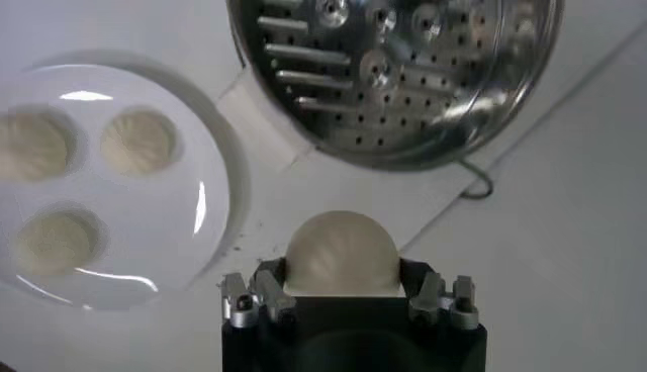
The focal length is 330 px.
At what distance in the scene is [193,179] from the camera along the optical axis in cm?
45.3

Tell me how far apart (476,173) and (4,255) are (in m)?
0.69

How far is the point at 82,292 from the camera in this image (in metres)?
0.45

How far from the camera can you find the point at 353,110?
347mm

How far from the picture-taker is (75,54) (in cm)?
40.3

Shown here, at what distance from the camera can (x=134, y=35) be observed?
0.41 meters

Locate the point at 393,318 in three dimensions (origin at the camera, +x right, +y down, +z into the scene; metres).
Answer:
(0.030, 0.059, 0.148)

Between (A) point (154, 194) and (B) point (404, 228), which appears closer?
(A) point (154, 194)

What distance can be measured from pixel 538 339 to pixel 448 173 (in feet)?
1.36

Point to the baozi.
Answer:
(341,253)

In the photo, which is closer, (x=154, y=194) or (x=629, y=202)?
(x=154, y=194)

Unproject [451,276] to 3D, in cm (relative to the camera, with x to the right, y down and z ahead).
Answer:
(22.0, 15.7, 58.4)

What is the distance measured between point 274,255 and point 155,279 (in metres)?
0.17

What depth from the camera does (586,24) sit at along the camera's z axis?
21.85 inches

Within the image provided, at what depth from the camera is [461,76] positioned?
0.36 metres

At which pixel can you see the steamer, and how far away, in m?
(394,71), 0.347 m

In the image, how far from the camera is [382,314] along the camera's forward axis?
0.15 m

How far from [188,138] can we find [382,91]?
0.26 m

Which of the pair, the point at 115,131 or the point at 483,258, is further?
the point at 483,258
